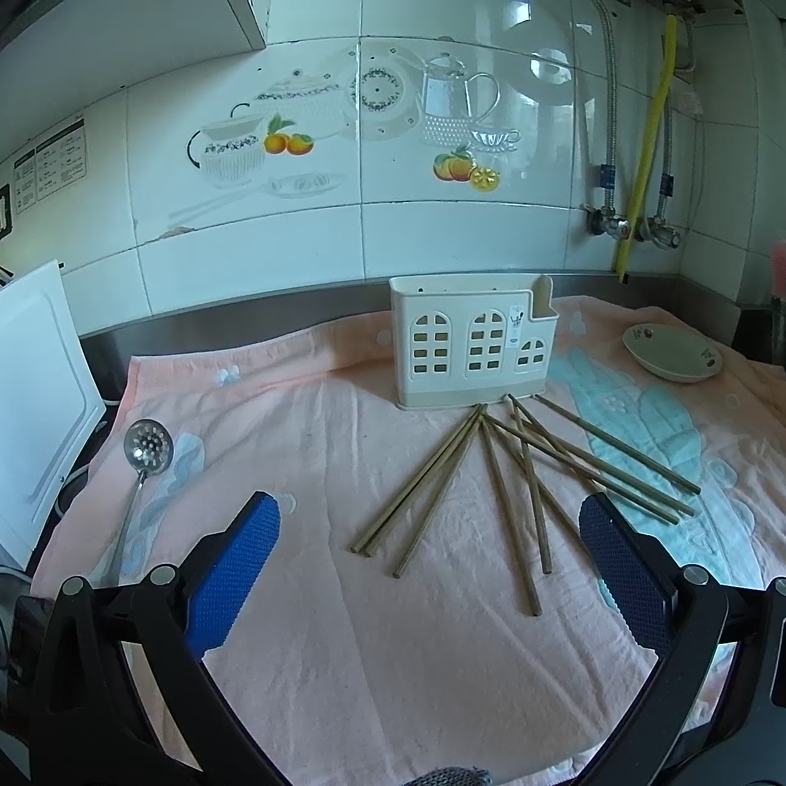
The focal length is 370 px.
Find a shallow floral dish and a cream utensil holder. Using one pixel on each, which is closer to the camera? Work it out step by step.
Shallow floral dish: at (672, 352), depth ≈ 54.3 cm
Cream utensil holder: at (470, 342), depth ≈ 39.8 cm
Compare the depths: 39.8 < 54.3
Closer to the camera: cream utensil holder
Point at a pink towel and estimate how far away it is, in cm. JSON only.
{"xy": [335, 665], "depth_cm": 18.9}
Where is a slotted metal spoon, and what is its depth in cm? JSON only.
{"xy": [144, 460], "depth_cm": 31.7}
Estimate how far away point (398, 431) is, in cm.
40.0
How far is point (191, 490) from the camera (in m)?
0.305
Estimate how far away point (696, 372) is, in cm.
49.1
